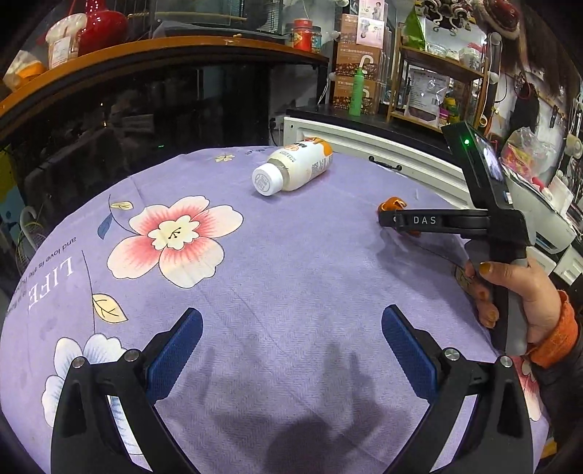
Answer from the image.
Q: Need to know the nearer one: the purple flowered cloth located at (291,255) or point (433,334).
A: Point (433,334) is closest.
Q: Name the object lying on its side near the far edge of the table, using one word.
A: Bottle.
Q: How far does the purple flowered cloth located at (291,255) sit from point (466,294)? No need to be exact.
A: 0.20 metres or so.
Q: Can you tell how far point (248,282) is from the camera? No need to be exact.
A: Its depth is about 0.19 metres.
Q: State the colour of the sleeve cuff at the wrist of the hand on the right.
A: The sleeve cuff is orange.
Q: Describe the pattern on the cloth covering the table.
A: The cloth is printed with large flowers and small leaves.
